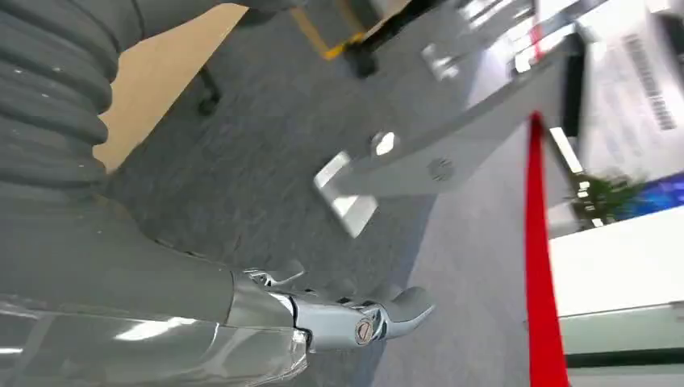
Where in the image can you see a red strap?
(541, 267)

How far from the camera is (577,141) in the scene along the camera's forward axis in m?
0.978
